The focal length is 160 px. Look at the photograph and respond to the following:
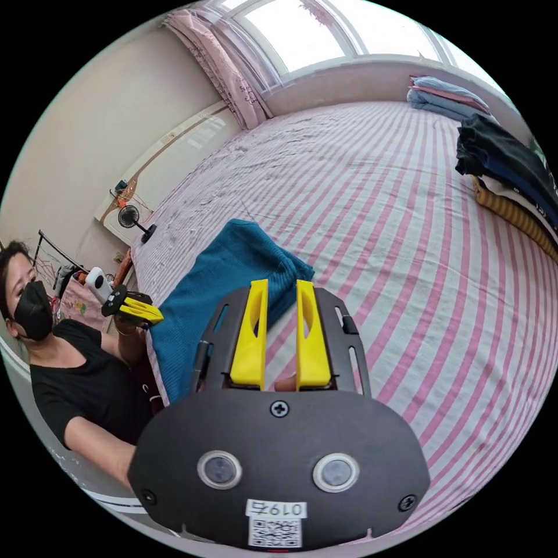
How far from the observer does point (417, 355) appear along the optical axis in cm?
16.7

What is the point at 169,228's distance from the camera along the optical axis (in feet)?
3.31

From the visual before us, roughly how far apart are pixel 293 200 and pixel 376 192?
0.795ft

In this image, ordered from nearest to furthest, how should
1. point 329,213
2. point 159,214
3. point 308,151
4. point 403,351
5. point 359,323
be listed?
point 403,351 → point 359,323 → point 329,213 → point 308,151 → point 159,214

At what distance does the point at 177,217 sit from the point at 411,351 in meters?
1.41

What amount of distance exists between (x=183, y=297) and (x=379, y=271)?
47.5 cm

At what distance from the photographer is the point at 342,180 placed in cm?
41.1

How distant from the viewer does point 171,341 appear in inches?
13.31

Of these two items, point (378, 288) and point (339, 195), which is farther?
point (339, 195)

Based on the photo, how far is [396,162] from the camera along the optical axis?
0.35m

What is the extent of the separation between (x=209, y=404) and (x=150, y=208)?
2431 mm

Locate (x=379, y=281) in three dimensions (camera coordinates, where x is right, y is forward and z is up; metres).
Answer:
(0.164, 0.247, 0.004)

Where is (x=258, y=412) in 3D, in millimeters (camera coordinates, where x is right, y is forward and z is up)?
(-8, 44, -43)

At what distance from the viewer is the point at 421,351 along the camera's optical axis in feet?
0.55

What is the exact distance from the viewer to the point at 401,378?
0.16m

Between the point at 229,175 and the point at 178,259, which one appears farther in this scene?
the point at 229,175

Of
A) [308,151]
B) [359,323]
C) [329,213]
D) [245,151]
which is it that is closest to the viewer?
[359,323]

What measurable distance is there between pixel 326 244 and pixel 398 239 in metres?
0.15

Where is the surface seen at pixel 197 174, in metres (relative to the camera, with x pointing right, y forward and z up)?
(-0.995, 1.532, 1.290)

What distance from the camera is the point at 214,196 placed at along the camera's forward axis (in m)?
0.86

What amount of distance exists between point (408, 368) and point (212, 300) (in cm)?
39.8

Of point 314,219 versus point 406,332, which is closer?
point 406,332

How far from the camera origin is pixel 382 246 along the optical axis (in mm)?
270
